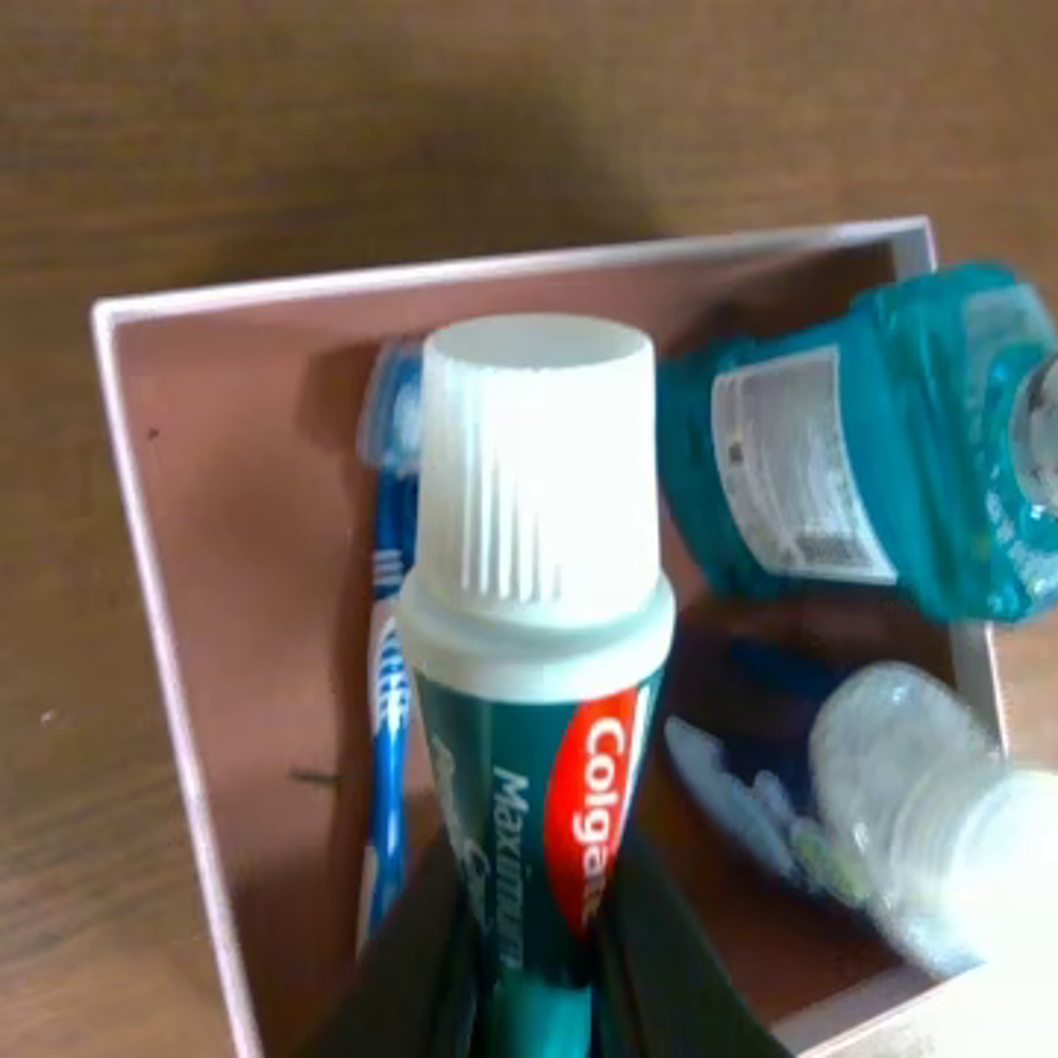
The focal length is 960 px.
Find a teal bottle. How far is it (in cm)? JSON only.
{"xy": [906, 451], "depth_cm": 20.7}
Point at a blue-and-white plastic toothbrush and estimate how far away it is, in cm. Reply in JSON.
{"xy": [389, 412], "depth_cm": 26.9}
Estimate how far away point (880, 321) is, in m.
0.208
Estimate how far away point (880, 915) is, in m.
0.227
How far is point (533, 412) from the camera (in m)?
0.064
